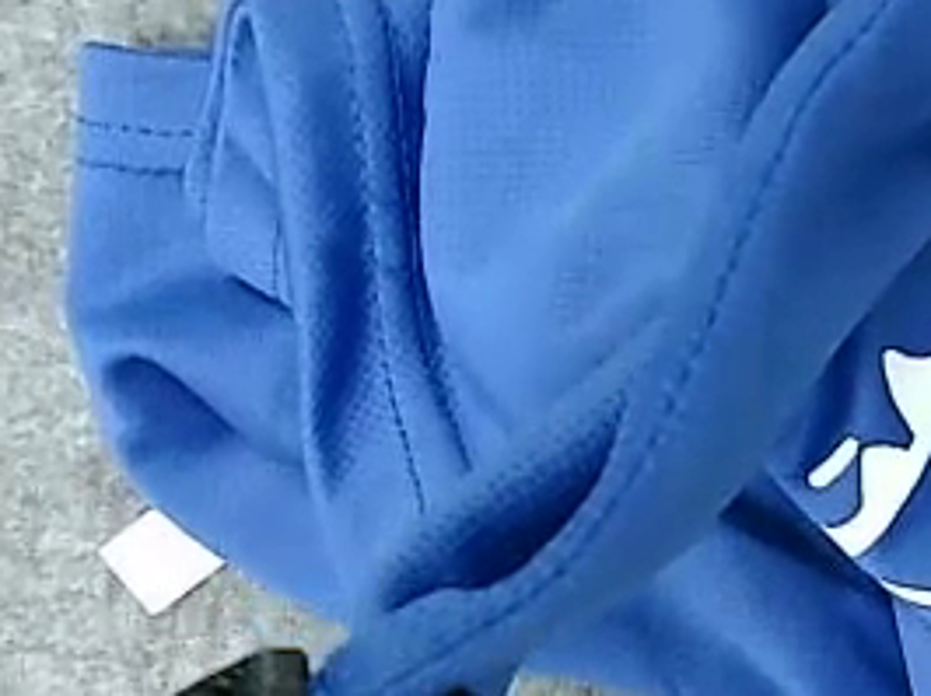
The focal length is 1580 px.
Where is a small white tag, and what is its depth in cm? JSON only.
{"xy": [159, 557], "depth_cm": 25.4}
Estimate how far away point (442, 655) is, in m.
0.129
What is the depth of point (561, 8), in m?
0.196
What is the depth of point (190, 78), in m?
0.228
